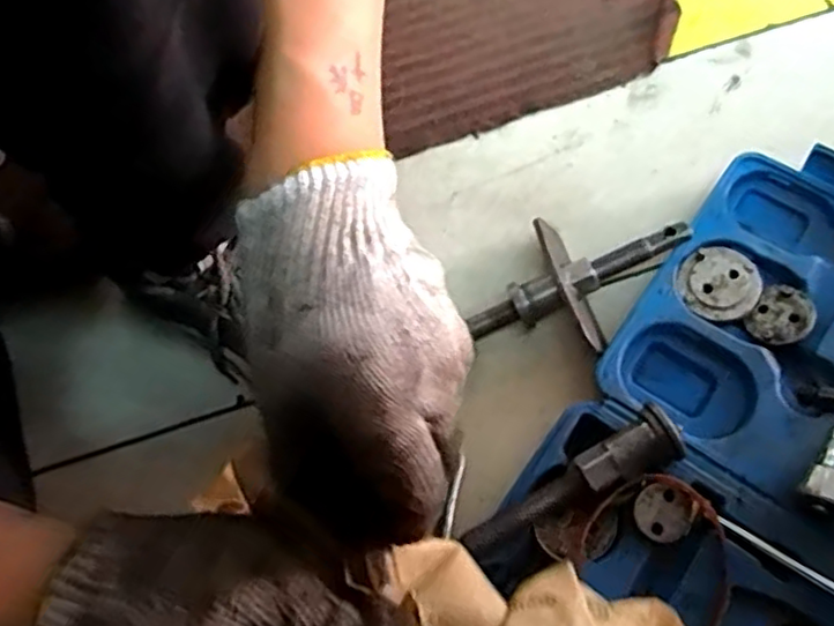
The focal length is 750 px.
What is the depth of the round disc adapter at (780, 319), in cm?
46.3
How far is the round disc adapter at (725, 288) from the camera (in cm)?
47.4
